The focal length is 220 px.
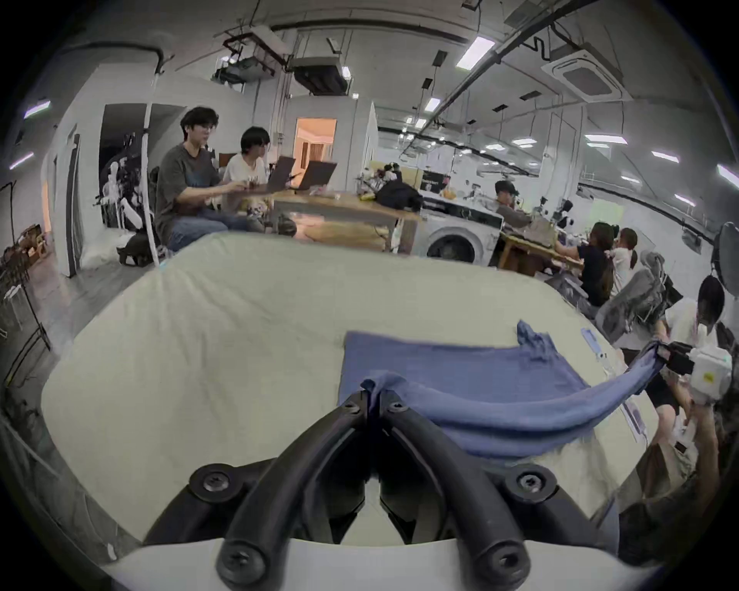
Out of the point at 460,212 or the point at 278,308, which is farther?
the point at 460,212

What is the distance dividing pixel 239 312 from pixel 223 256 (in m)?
0.295

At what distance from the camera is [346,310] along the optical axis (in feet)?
1.568

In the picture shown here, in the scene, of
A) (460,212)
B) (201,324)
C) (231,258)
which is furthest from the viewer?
(460,212)

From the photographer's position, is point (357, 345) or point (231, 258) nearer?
point (357, 345)

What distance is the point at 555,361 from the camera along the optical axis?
0.428 meters

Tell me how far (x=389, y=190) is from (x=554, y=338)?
1.086 m

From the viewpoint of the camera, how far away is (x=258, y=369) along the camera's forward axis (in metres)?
0.312

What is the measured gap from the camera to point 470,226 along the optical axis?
4.335 ft

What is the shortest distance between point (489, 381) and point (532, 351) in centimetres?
19.7

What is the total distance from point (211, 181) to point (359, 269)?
4.367 ft

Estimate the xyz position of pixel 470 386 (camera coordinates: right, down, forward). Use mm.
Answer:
(187, 166, 357)

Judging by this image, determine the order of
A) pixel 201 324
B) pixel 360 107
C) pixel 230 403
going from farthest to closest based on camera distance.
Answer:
1. pixel 360 107
2. pixel 201 324
3. pixel 230 403

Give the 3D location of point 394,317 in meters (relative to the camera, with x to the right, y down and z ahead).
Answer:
(0.055, 0.047, 0.487)

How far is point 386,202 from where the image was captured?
118.5 centimetres

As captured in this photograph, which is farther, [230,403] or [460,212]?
[460,212]

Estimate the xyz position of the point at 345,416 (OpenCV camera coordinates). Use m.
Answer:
(-0.011, 0.052, 0.085)

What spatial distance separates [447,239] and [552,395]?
122.2 centimetres

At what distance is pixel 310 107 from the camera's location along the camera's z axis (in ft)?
13.957

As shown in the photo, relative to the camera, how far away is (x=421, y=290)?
2.001ft

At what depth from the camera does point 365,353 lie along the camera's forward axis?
38.4 cm

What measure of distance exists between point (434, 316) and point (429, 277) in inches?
8.09

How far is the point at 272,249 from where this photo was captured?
2.209ft
